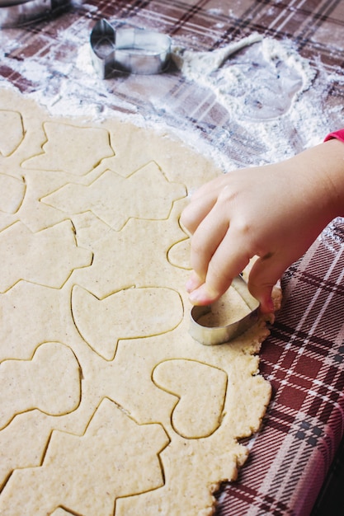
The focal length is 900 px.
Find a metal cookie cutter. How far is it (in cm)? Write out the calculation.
Pixel: (129, 49)
Opposite edges: (91, 45), (170, 54)
Size in pixels = √((170 − 91)² + (54 − 45)²) = 80 px
True size ≈ 5.7 cm
Distance from the camera = focal length × true size / size in pixels = 900 × 5.7 / 80 = 64.1 cm
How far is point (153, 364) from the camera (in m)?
0.489
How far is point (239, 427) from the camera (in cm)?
47.2
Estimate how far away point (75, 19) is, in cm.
68.0
